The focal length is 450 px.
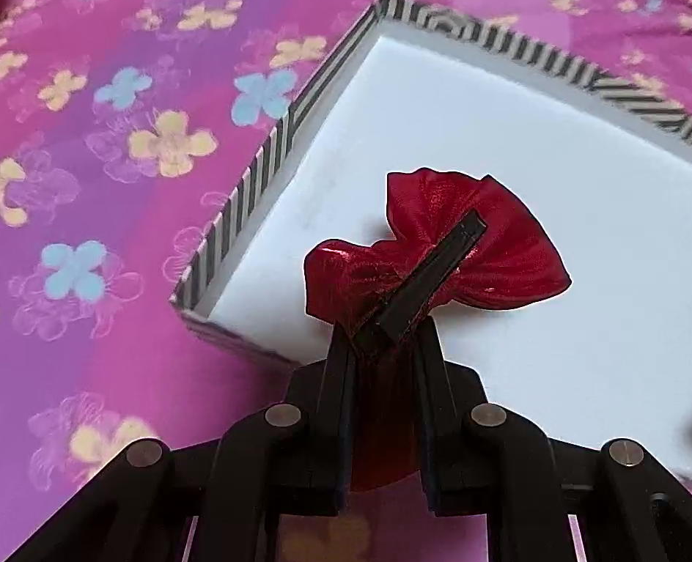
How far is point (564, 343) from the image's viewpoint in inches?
7.57

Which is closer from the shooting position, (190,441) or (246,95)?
(190,441)

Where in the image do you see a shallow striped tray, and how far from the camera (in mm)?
[269,154], 191 mm

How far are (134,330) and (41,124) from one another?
16.2 cm

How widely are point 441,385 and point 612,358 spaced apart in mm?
151

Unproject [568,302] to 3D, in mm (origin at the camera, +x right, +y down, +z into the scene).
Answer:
(107, 13, 201)

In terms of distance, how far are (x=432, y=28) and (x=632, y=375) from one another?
23.6 cm

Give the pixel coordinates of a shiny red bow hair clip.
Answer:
[459, 249]

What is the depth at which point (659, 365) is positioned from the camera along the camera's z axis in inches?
7.41

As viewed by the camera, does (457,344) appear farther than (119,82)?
No

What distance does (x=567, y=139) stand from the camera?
247 millimetres

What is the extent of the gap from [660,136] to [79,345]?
1.204 feet

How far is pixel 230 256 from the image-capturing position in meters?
0.192

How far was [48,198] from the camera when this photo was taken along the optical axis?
207 millimetres

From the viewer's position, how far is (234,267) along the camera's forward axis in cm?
19.7

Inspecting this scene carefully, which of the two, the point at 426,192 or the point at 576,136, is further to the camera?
the point at 576,136

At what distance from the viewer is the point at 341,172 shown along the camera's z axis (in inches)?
8.82

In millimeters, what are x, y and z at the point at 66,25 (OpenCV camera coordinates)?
(-237, -199, 276)

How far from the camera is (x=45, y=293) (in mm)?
187
